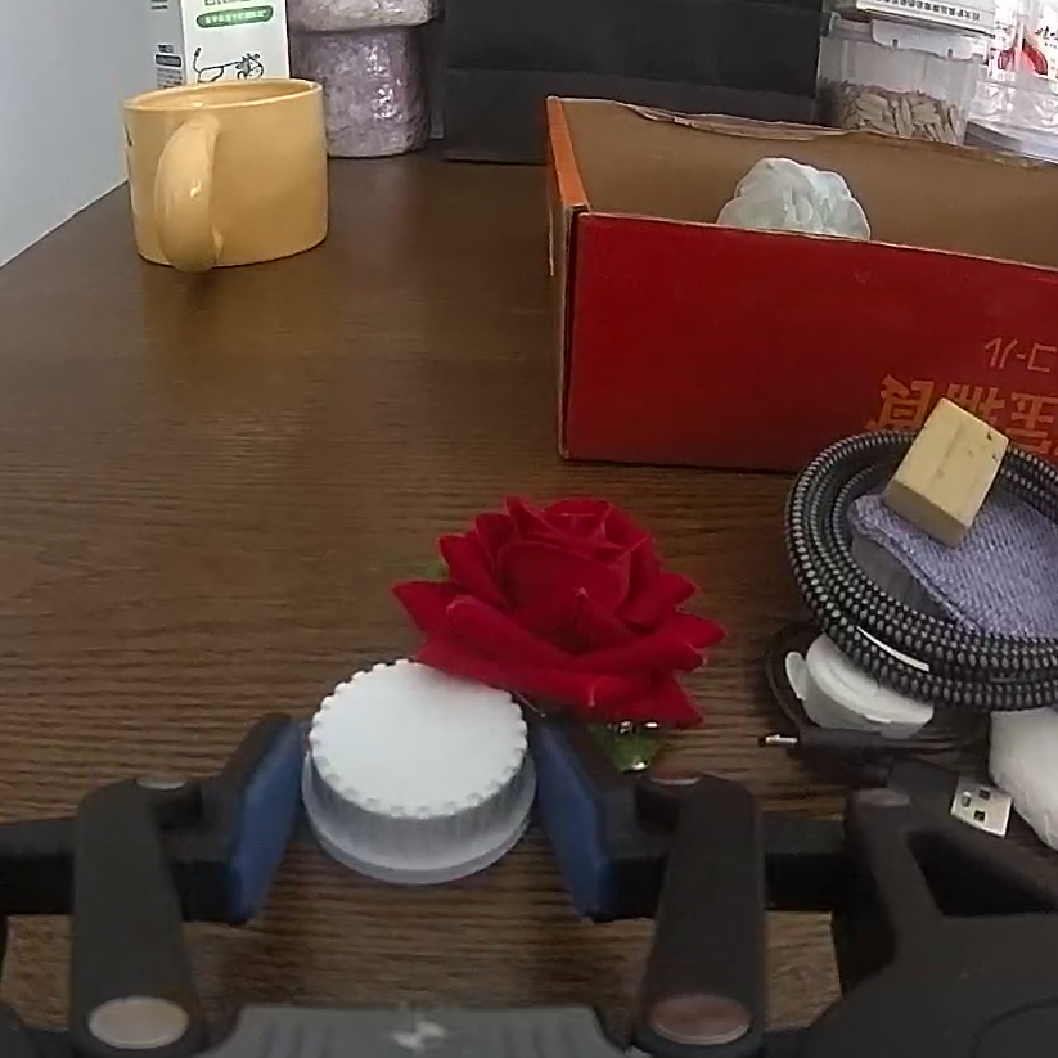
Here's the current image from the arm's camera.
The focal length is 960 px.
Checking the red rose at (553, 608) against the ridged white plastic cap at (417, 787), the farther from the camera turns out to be the red rose.
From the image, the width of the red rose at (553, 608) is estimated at 2 in.
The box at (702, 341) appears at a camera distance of 9 in.
